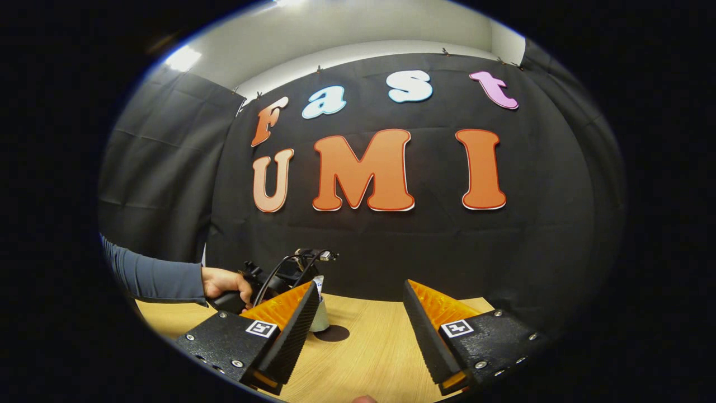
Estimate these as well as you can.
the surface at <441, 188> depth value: 473 mm.
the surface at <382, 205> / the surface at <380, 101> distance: 444 mm.
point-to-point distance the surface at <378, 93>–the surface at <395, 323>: 892 mm.
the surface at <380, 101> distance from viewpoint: 565 mm.
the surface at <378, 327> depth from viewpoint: 374 mm.
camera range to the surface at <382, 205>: 537 mm.
